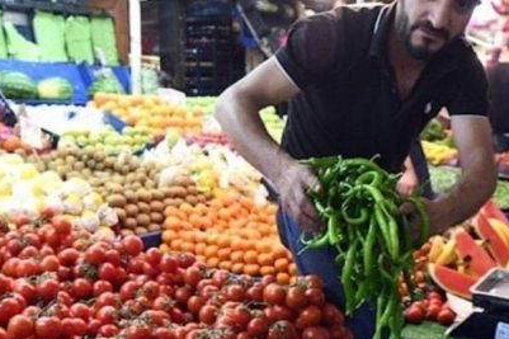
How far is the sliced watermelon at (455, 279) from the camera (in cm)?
405.1
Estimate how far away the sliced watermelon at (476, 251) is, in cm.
439.8
